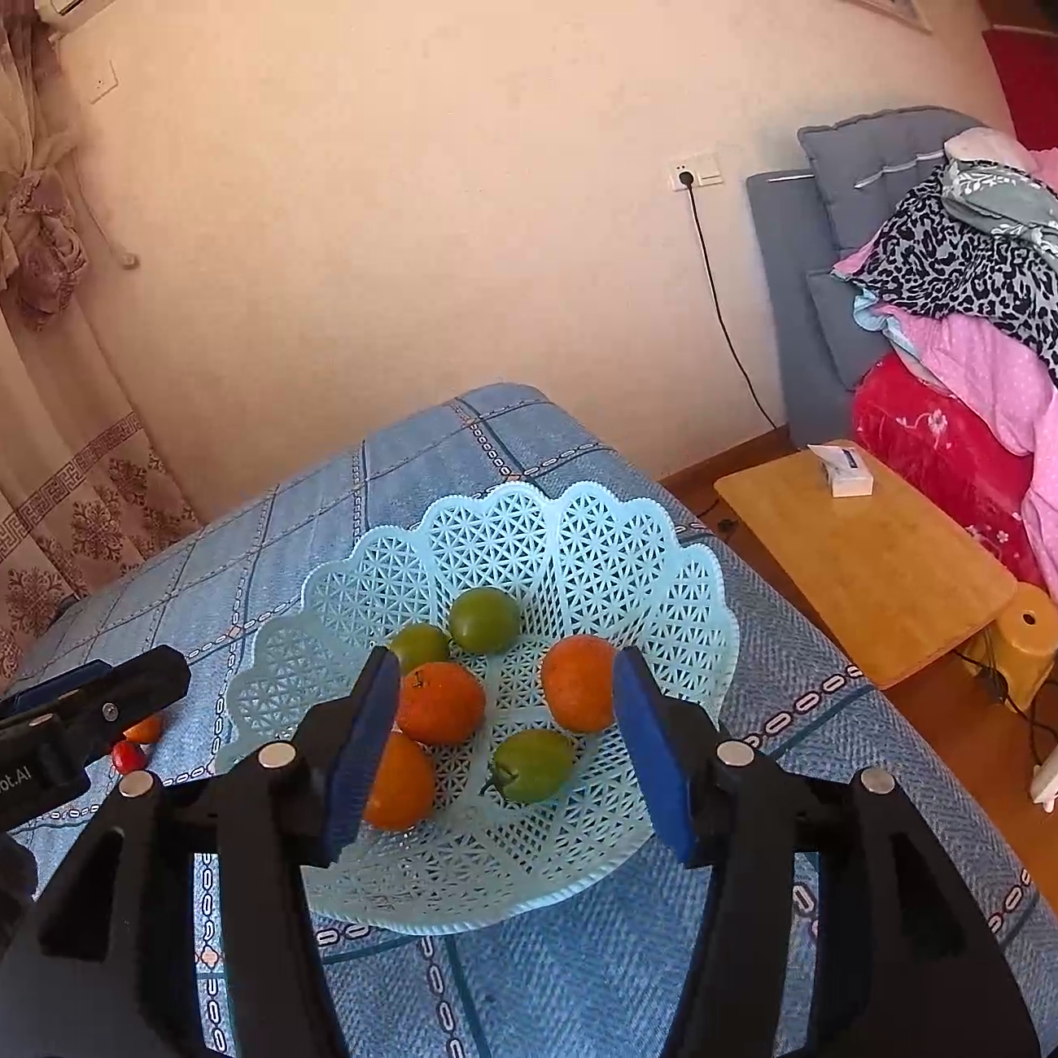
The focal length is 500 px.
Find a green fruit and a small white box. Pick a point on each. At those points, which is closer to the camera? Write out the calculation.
Green fruit: at (487, 615), depth: about 23.2 cm
Small white box: at (843, 465), depth: about 82.3 cm
Compare the depths: 23.2 < 82.3
Closer: green fruit
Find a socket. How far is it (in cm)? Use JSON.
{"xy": [703, 167], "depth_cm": 97.4}
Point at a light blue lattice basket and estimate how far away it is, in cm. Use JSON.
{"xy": [586, 560], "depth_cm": 24.2}
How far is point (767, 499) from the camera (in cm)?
90.6
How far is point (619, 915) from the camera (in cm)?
12.8
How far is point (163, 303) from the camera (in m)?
0.890
